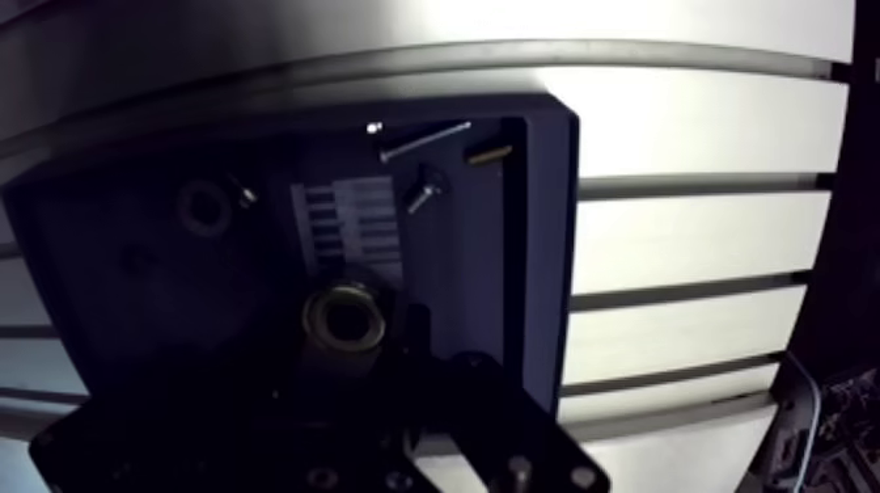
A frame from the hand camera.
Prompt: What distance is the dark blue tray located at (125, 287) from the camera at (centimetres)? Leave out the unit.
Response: 18.7

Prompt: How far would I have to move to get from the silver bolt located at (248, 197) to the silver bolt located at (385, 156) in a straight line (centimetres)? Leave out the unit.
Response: 4.9

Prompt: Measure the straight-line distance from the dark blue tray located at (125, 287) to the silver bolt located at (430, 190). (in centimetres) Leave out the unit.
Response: 13.9

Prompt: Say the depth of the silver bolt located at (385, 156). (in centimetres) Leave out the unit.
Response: 15.7

